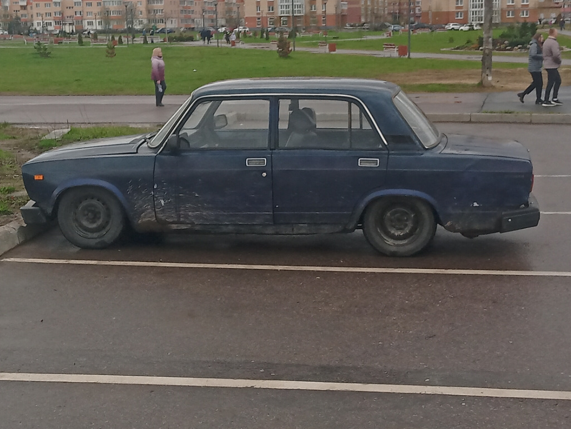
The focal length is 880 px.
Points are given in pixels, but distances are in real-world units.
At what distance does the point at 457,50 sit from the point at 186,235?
43.4 meters

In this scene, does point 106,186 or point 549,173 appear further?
point 549,173

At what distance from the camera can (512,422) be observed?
438 centimetres

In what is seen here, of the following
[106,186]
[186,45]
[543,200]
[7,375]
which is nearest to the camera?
[7,375]

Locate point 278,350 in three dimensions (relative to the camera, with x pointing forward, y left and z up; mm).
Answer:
(5463, 45, -849)

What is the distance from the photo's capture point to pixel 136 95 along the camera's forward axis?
2609cm

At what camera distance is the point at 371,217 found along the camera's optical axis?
7.63 meters

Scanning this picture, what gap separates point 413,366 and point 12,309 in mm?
3022

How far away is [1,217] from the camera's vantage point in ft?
29.4

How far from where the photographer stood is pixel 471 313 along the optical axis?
614 centimetres

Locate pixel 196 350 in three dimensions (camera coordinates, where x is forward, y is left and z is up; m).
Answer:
(5.48, 0.56, -0.85)

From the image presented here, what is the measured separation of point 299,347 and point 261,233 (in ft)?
7.81

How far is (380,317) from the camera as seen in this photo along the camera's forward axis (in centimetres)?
609

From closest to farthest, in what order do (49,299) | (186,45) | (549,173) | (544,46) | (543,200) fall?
(49,299)
(543,200)
(549,173)
(544,46)
(186,45)

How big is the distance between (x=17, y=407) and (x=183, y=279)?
8.47 feet

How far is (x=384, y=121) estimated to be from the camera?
25.1ft

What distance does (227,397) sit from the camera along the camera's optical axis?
4.74m

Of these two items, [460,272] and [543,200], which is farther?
[543,200]

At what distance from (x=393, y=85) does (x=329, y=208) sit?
163 centimetres

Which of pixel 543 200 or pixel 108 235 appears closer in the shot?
pixel 108 235

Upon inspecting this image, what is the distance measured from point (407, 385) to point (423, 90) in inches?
812

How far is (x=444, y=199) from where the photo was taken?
24.6 ft

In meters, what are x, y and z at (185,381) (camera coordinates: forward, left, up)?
(4.96, 0.57, -0.94)
